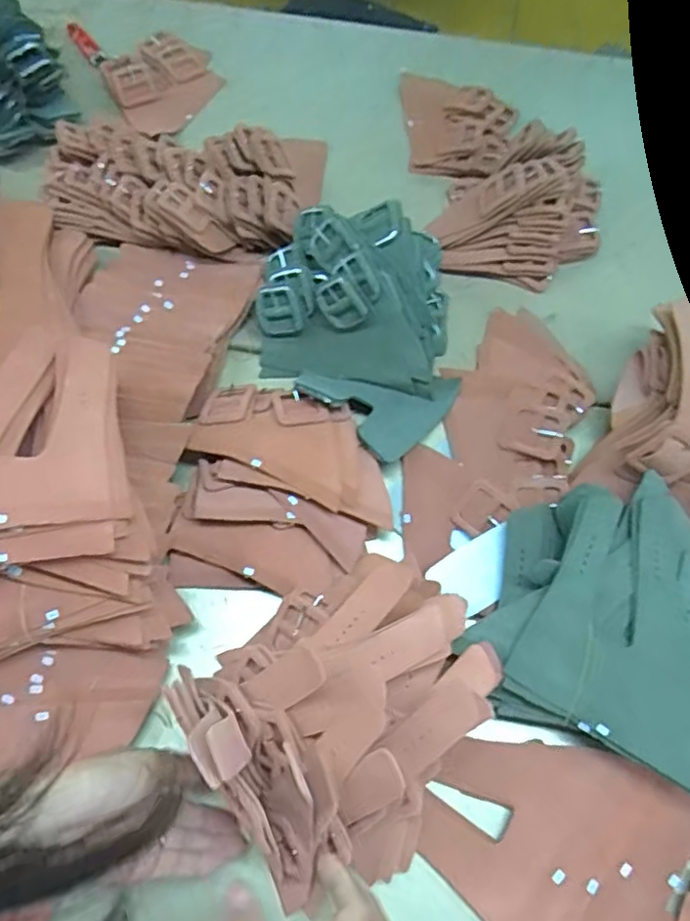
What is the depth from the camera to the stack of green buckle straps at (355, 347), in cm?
58.8
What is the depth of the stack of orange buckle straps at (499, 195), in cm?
69.1
